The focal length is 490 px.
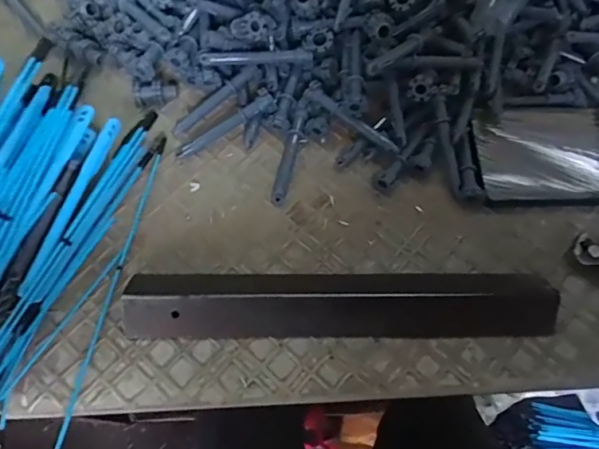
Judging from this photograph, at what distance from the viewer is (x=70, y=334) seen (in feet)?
1.166

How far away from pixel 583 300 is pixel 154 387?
12.96 inches

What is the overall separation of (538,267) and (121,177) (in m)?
0.341

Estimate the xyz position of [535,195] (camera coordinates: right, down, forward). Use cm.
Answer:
(20.0, -2.5, 41.4)

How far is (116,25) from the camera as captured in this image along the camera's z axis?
0.434 meters

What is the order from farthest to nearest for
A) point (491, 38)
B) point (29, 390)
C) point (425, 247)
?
1. point (491, 38)
2. point (425, 247)
3. point (29, 390)

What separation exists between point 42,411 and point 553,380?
0.362m

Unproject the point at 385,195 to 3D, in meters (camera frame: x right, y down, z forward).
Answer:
(0.073, -0.025, 0.415)

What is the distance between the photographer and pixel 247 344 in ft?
1.180

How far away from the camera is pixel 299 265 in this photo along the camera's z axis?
1.269 ft

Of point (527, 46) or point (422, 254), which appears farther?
point (527, 46)

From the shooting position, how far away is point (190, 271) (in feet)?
1.253

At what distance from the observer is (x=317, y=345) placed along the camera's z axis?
36.1cm

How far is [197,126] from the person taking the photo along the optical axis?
43.5 centimetres

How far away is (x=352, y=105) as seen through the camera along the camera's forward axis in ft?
1.323

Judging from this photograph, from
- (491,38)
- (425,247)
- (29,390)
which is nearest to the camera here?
(29,390)

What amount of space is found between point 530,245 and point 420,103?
0.150 metres

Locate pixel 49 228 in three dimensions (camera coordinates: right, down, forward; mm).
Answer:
(-181, 3, 353)

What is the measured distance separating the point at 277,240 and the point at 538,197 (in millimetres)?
223

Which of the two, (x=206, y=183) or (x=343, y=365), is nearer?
(x=343, y=365)

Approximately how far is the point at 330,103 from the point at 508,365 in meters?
0.251

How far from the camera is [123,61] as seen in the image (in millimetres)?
444
